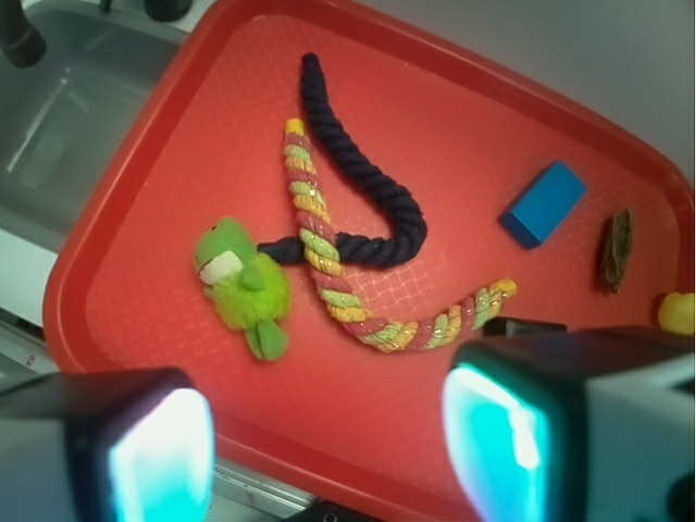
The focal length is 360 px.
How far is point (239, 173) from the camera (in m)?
0.209
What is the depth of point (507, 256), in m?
0.221
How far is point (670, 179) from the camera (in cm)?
24.6
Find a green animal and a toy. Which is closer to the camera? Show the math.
Green animal: at (247, 287), depth ≈ 17.2 cm
Toy: at (555, 195), depth ≈ 22.2 cm
Comparison: 17.2 < 22.2
Answer: green animal
